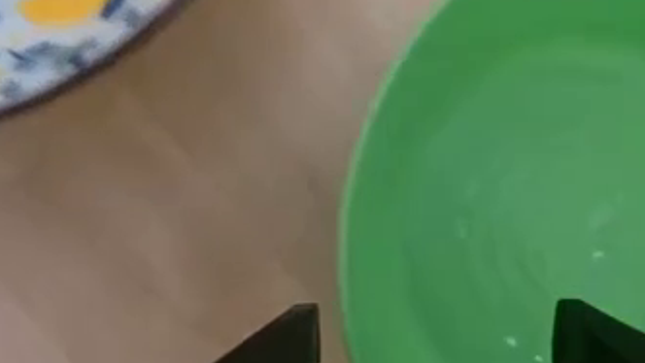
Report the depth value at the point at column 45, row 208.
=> 15.7 cm
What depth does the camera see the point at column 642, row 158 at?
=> 15.4 cm
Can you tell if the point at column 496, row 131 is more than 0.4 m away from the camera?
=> no
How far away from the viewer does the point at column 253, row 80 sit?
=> 15.9 cm
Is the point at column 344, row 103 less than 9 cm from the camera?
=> no
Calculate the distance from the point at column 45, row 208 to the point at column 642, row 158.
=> 14.9 cm
